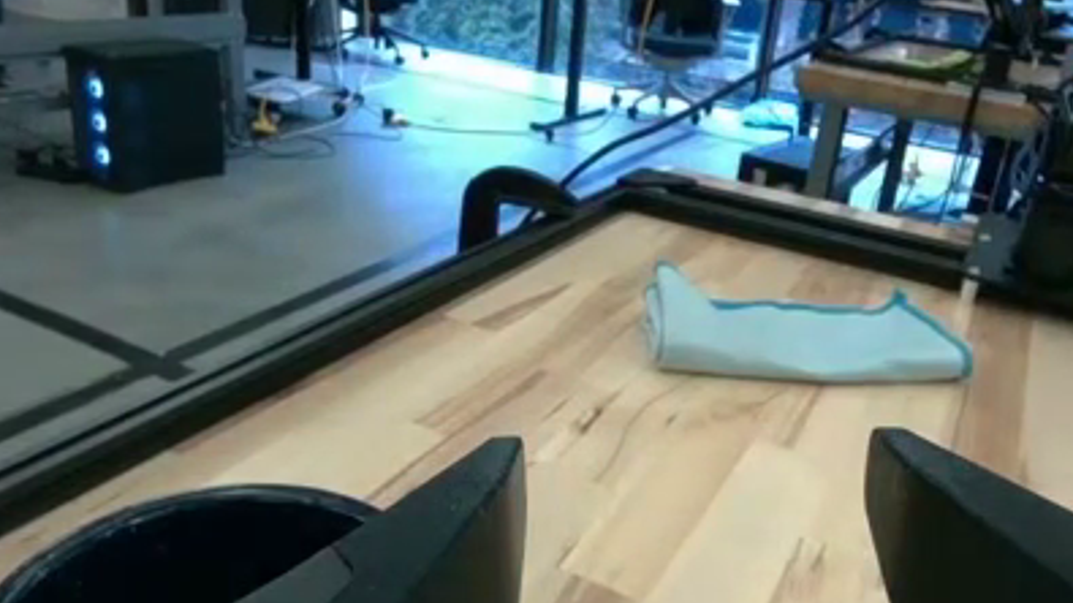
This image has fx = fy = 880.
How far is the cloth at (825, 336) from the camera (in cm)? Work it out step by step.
Physical size ≈ 20.9 cm
Edges: (647, 314), (970, 355)
Size in pixels = √((970 - 647)² + (355 - 314)²) = 326 px
Distance = focal length × physical size / size in pixels = 880 × 20.9 / 326 = 56.4 cm
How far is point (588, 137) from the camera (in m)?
4.228
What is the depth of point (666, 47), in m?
4.238
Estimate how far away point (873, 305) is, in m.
0.676
